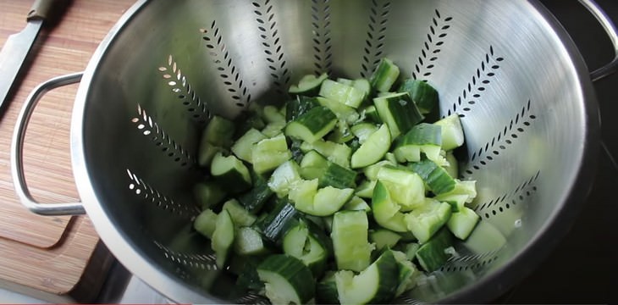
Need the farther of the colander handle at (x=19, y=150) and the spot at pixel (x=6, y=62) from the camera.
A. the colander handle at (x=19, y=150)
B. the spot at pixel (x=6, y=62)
B

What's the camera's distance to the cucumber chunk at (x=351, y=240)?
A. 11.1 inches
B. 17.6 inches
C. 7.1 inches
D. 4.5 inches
B

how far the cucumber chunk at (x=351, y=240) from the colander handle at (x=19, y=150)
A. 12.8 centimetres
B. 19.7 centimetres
B

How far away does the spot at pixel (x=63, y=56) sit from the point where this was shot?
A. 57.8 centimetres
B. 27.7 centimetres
A

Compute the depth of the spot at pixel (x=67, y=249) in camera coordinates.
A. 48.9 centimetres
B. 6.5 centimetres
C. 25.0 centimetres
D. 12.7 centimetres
A

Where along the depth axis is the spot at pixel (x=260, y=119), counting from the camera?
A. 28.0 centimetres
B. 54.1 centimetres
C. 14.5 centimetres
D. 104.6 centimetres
B

